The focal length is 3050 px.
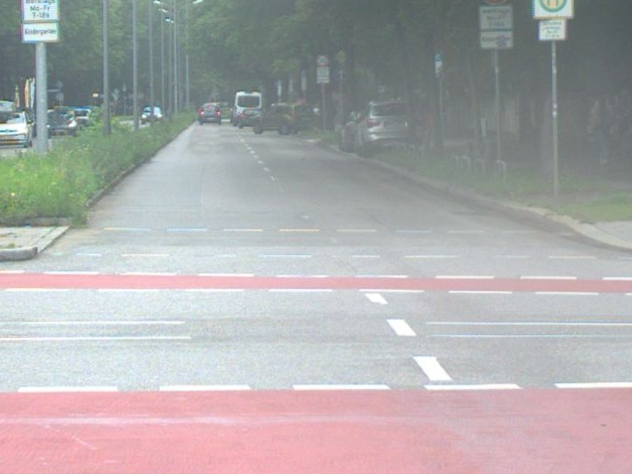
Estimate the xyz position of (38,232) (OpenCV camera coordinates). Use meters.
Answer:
(-3.08, -0.05, 33.78)

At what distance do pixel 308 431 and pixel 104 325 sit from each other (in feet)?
22.3

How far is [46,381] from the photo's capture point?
16600 millimetres

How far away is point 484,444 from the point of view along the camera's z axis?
13.7m

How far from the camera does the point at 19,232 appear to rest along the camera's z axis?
33747 millimetres

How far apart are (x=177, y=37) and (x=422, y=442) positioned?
37235 mm

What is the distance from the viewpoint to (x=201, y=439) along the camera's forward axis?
44.9 ft

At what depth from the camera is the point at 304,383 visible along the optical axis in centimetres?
1639

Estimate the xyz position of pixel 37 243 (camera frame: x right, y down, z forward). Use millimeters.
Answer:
(-2733, 58, 29849)

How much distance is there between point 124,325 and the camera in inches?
810

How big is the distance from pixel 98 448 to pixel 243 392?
2.74 m

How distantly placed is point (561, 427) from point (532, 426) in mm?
144

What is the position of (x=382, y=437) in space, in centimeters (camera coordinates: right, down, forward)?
(30, 90, 1384)

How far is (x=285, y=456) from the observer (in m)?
13.1

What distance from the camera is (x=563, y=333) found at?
20.0 m

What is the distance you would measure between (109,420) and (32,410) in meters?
0.67

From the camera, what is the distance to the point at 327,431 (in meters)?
13.8
